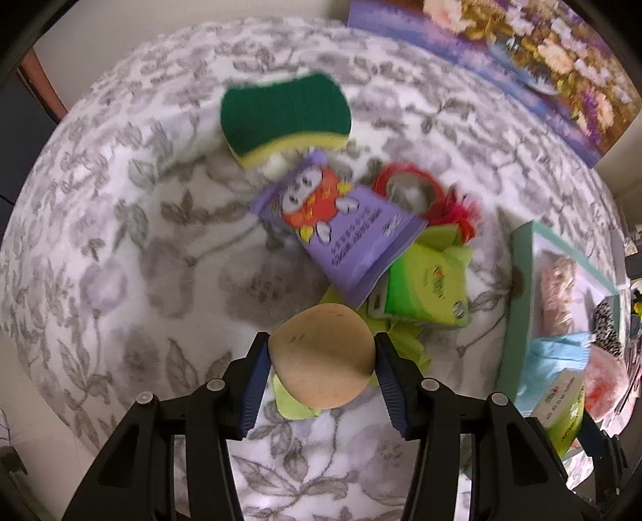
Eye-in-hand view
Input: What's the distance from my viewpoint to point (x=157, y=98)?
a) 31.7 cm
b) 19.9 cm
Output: b)
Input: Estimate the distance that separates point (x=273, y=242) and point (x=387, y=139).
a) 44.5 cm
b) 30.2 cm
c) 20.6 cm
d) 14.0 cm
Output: d)
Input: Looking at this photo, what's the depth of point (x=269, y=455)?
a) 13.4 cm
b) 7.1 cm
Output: a)
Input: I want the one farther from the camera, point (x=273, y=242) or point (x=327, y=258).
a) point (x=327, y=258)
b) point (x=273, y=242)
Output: b)
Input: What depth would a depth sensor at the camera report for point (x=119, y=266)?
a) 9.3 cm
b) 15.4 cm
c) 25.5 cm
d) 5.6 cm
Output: b)
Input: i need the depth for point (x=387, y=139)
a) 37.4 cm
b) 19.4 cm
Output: b)
